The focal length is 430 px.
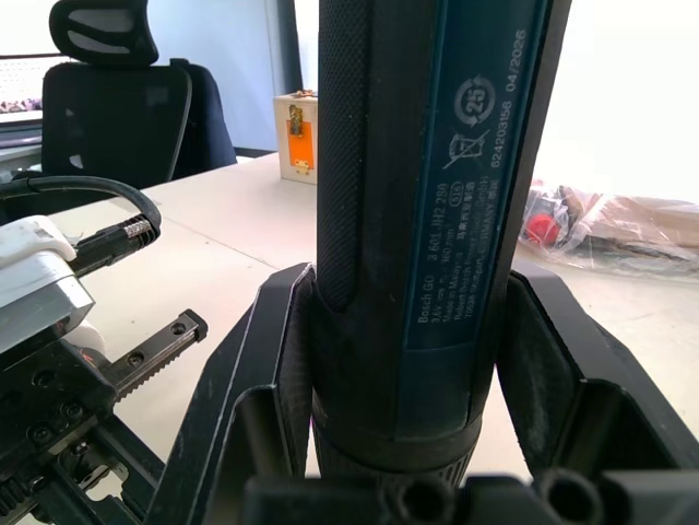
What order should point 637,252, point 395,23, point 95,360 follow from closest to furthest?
point 395,23, point 95,360, point 637,252

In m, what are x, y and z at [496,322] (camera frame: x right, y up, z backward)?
(0.026, -0.011, -0.075)

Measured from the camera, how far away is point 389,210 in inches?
2.49

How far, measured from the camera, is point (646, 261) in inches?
16.69

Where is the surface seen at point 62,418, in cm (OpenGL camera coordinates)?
(-8.6, -4.7, -12.7)

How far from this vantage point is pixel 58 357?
0.129 m

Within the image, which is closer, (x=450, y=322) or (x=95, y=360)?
(x=450, y=322)

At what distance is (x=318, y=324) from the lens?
0.080 metres

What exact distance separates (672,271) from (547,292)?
42.9 cm

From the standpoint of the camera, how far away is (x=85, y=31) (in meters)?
1.074

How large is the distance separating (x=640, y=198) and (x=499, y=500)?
1.845 ft

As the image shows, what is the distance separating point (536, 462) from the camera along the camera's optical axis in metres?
0.069

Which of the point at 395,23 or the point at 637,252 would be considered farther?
the point at 637,252

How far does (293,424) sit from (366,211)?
3.5 centimetres

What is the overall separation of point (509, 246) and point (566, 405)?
2.5 cm

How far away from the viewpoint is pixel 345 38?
60mm

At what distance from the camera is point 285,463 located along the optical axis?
0.216ft

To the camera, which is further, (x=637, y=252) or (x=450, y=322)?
(x=637, y=252)

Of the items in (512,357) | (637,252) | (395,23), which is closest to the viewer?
(395,23)

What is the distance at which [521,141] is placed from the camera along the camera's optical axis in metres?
0.061

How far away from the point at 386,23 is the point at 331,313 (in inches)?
1.80

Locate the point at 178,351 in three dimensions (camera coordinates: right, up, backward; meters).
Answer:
(-0.071, -0.037, -0.175)

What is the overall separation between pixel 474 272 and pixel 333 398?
0.037m
